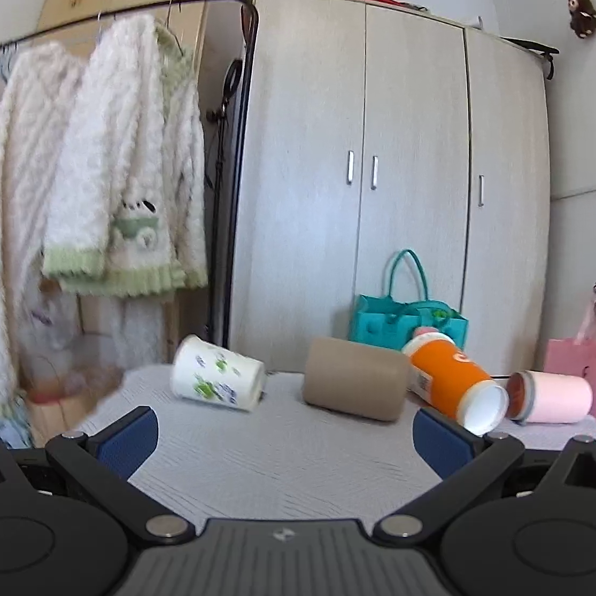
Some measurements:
From one end to the other, the plain tan cylindrical cup @ [349, 376] is roughly 102 mm.
The real width of the plain tan cylindrical cup @ [349, 376] is roughly 72 mm.
The grey three-door wardrobe lies at roughly 1041 mm from the camera.
The distance between the lens and the plain tan cylindrical cup @ [349, 376] is 388 mm.
In camera coordinates, the teal felt handbag has a depth of 921 mm.
In camera coordinates, the orange paper cup @ [447, 379] has a depth of 401 mm.
